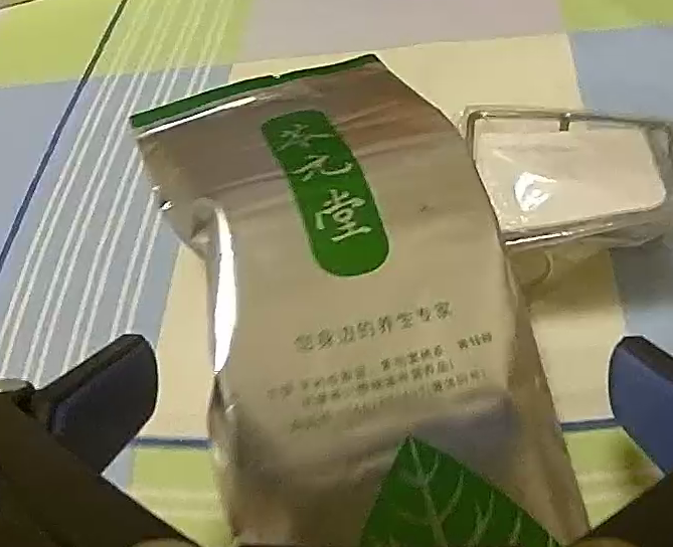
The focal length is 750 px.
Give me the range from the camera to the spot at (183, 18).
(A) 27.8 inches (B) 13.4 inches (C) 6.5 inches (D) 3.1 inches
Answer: B
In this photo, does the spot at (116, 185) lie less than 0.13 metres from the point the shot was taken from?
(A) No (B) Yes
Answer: A
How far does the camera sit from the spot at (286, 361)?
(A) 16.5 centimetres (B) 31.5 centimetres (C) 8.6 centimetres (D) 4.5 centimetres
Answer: A
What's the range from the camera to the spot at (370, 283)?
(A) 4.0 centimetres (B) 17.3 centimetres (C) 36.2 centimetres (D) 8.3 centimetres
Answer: B
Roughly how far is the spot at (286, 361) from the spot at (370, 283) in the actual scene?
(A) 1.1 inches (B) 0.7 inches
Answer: A
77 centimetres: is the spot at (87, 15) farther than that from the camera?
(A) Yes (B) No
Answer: B
